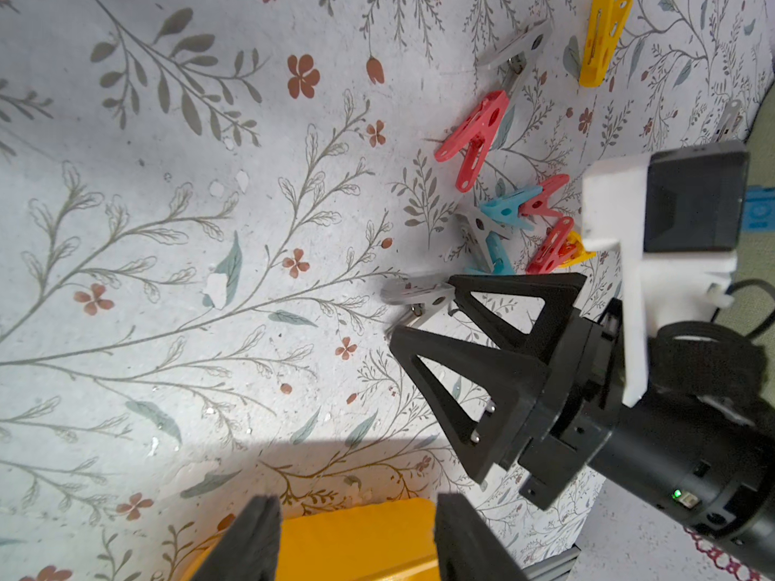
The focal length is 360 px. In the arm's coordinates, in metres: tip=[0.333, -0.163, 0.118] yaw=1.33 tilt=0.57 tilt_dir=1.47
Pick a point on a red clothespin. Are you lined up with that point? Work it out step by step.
Red clothespin: pixel (534, 206)
Spot straight below the gripper: (246, 336)
Offset right in the image ~ 0.213 m
Offset up in the image ~ 0.045 m
Image right, in the arm's axes = (cos(yaw), sin(yaw)) = (cos(1.33), sin(1.33)) = (0.238, 0.971)
Image up, in the arm's axes = (-sin(yaw), cos(yaw)) = (-0.971, 0.238)
Move = offset right * image right + offset up * image up = 0.213 * (0.238, 0.971) + 0.045 * (-0.971, 0.238) = (0.007, 0.218) m
New position = tip + move = (0.333, -0.163) + (0.007, 0.218) = (0.340, 0.055) m
Length of the move = sqrt(0.007**2 + 0.218**2) = 0.218 m
Lined up (within 0.02 m)? 0.218 >= 0.02, so no
